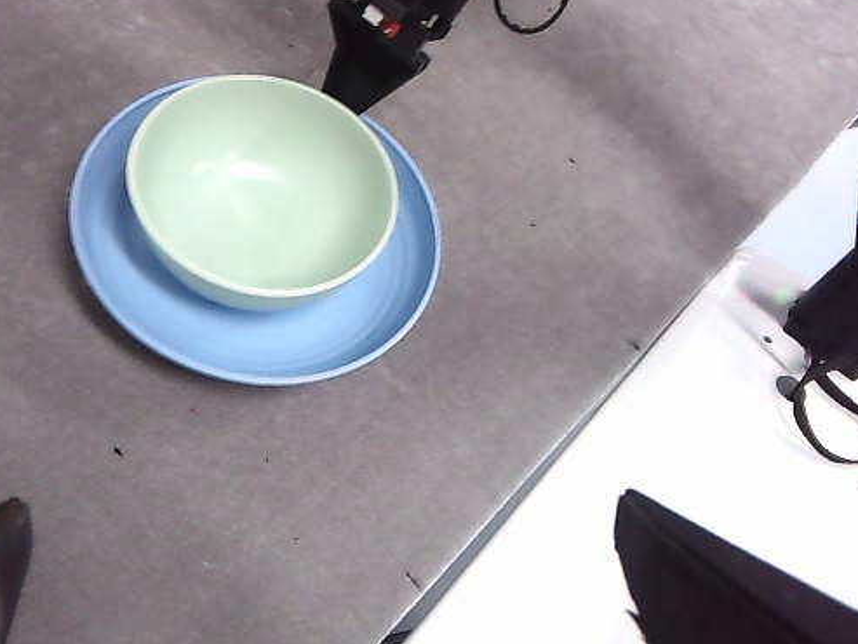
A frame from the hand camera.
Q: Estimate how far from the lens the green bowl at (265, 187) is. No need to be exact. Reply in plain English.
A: Relative to the camera, the green bowl at (265, 187) sits at a depth of 47 cm.
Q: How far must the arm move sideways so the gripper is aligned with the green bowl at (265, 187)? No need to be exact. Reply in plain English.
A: Lining my fingers up with the green bowl at (265, 187) takes a sideways move of 4 cm to the left.
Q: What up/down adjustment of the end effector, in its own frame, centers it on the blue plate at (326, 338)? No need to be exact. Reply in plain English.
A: For the arm to point straight at the blue plate at (326, 338), its up/down shift in the gripper's frame is 9 cm down.
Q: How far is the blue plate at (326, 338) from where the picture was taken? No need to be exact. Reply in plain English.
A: The blue plate at (326, 338) has a depth from the camera of 44 cm.
